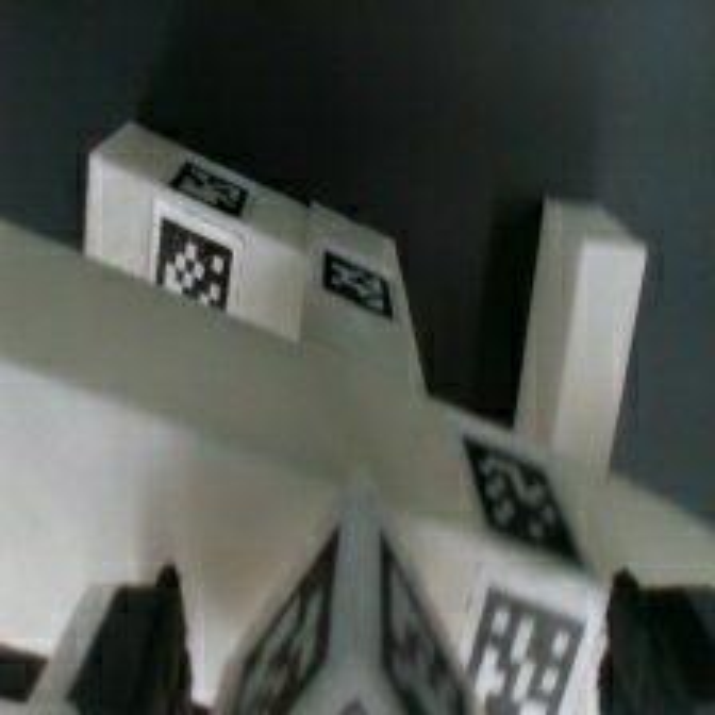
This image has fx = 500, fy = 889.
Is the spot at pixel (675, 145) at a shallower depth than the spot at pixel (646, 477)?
yes
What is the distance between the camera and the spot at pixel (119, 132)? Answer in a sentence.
Seen from the camera, the spot at pixel (119, 132) lies at a depth of 6.3 inches.
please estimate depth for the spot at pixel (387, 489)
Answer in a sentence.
The photo places the spot at pixel (387, 489) at a depth of 3.5 inches.
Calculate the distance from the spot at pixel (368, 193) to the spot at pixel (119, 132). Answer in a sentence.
The direct distance between the spot at pixel (368, 193) and the spot at pixel (119, 132) works out to 3.2 inches.
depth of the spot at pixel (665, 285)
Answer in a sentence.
The camera is separated from the spot at pixel (665, 285) by 7.5 inches.
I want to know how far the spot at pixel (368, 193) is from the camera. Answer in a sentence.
The spot at pixel (368, 193) lies at roughly 6.9 inches from the camera.
